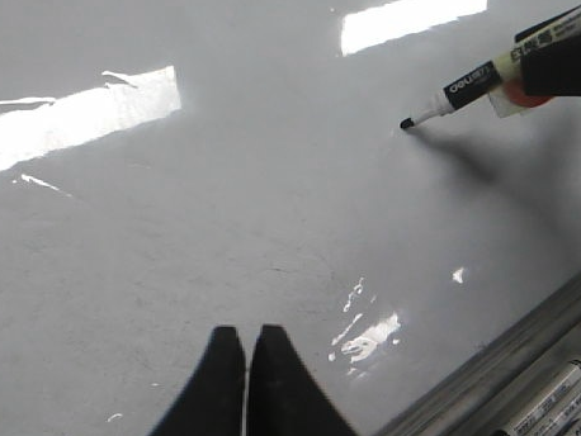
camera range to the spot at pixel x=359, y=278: 31.6 centimeters
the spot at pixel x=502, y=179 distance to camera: 38.2 centimeters
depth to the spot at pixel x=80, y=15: 29.4 centimeters
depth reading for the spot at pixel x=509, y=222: 37.2 centimeters
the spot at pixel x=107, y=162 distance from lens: 27.8 centimeters
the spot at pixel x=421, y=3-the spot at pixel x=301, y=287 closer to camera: The spot at pixel x=301, y=287
